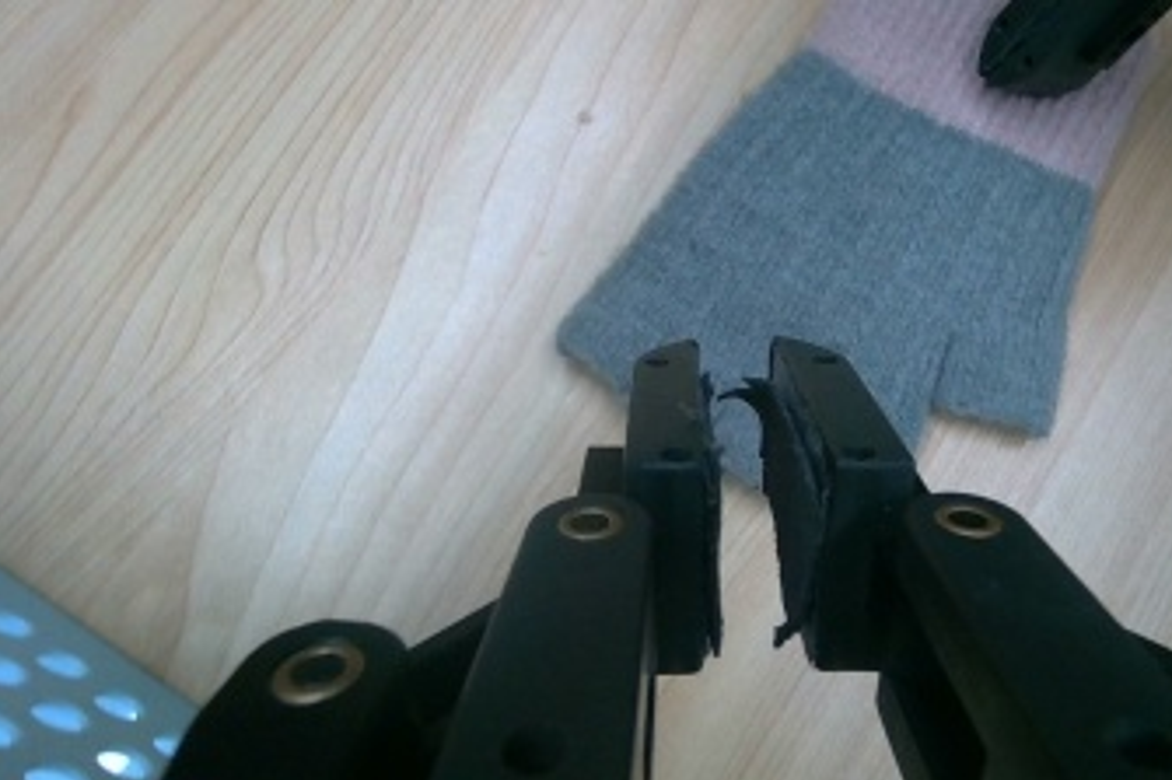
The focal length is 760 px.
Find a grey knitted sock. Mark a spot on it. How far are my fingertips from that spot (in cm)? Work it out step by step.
Where the fingertips would meet: pixel (750, 433), depth ≈ 11.2 cm
Grey knitted sock: pixel (865, 229), depth ≈ 20.0 cm
Forward = object depth − fingertip depth = 20.0 − 11.2 = 8.8 cm
Right of the fingertips ≈ 3.8 cm
Down from the fingertips ≈ -5.2 cm
Total distance = √(forward² + right² + down²) = √(8.8² + 3.8² + (-5.2)²) = 10.9 cm
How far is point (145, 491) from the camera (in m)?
0.183
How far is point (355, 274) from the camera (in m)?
0.196
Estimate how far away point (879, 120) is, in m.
0.206
